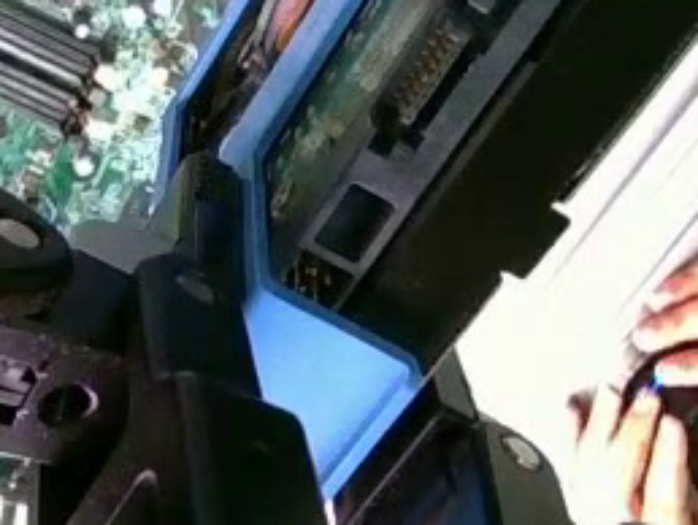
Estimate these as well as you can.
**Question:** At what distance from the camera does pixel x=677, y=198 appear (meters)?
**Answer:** 0.495 meters

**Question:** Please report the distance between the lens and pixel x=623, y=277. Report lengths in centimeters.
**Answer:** 51.1 centimeters

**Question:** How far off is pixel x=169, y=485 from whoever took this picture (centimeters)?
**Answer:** 8.8 centimeters

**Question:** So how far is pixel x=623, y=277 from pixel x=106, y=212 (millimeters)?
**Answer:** 239 millimeters

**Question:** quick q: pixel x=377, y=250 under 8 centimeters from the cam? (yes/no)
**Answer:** no

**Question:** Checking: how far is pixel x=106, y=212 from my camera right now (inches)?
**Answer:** 17.0 inches

